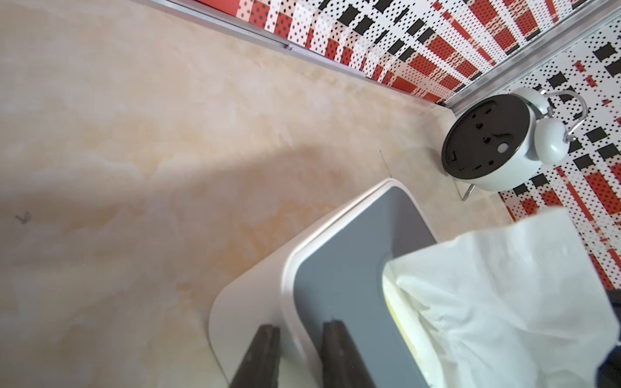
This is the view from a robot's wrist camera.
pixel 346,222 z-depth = 13.2 cm.
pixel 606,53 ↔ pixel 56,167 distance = 74.0 cm.
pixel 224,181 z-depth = 17.1 cm.
